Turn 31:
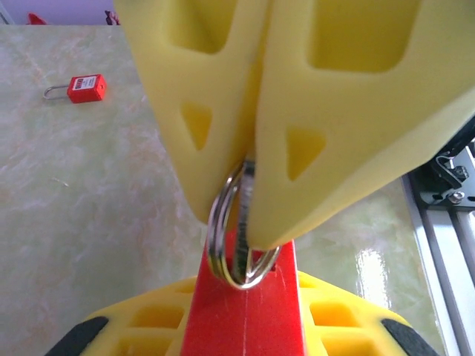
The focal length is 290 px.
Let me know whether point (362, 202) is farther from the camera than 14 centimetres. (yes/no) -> Yes.
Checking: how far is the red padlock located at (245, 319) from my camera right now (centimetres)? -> 5.5 centimetres.
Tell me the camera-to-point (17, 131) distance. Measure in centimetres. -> 40.5 centimetres.
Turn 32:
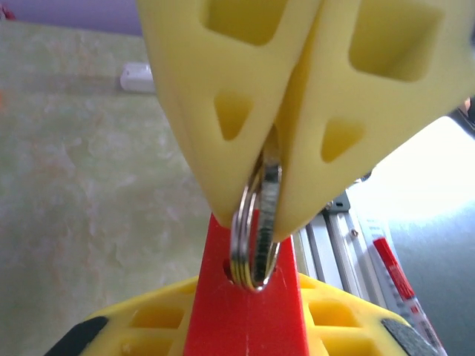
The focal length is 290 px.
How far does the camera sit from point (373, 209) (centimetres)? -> 41.7 centimetres.
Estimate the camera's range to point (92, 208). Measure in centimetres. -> 33.9 centimetres.
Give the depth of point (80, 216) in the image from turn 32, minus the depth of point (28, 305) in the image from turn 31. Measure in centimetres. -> 5.9 centimetres.
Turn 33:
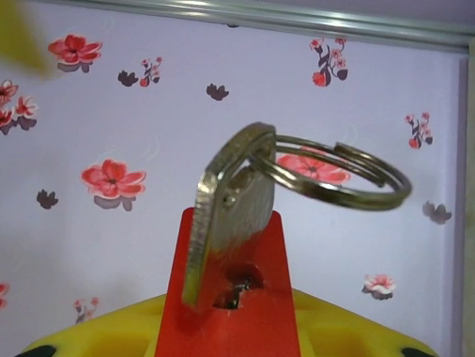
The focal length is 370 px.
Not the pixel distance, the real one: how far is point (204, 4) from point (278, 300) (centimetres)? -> 73.2 centimetres.
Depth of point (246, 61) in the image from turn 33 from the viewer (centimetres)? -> 68.9 centimetres.
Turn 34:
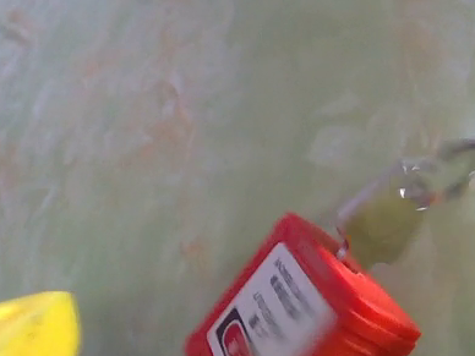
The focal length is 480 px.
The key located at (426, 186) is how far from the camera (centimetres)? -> 12.0 centimetres.
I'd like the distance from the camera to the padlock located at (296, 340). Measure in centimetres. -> 10.2 centimetres.
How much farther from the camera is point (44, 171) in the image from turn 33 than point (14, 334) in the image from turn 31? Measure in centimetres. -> 38.7 centimetres.
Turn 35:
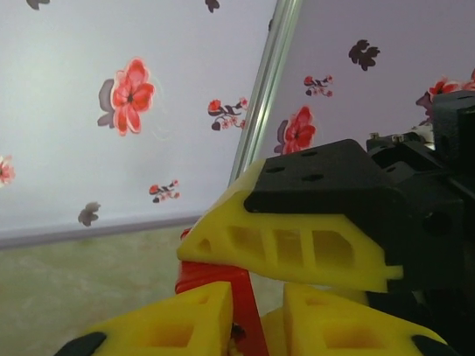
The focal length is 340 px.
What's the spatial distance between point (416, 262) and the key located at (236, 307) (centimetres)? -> 4.7 centimetres.
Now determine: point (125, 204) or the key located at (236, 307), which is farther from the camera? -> Point (125, 204).
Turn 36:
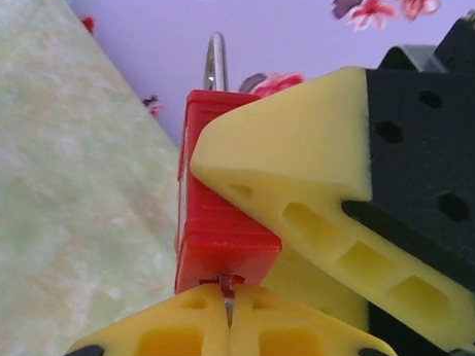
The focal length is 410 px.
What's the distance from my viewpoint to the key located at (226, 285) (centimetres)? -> 8.8 centimetres.
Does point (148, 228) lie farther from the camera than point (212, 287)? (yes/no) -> Yes.
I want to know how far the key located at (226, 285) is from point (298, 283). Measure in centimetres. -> 2.0 centimetres.
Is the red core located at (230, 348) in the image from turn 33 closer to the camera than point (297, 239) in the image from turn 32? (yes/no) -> Yes.
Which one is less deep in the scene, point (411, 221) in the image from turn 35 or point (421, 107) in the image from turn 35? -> Point (411, 221) in the image from turn 35.
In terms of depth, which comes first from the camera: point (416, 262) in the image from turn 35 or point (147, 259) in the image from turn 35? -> Point (416, 262) in the image from turn 35.
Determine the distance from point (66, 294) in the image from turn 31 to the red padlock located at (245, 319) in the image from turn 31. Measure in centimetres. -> 28.8 centimetres.
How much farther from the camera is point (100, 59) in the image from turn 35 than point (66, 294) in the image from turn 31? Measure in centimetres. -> 21.8 centimetres.
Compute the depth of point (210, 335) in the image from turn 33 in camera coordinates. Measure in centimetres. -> 6.6 centimetres.
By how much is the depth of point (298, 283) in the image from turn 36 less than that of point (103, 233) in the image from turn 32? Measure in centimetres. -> 22.6 centimetres.
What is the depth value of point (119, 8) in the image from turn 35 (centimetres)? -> 48.5 centimetres.
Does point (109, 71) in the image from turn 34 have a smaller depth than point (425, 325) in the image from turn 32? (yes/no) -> Yes.
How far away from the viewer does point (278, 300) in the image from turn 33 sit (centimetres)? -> 7.0 centimetres.
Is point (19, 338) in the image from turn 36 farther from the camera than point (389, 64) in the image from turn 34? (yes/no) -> Yes.
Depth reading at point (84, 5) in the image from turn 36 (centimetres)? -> 63.2 centimetres.
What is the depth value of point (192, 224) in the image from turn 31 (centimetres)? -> 31.0 centimetres.
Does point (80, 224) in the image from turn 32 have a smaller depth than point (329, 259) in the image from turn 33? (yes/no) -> Yes.
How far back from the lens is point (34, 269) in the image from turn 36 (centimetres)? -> 27.6 centimetres.
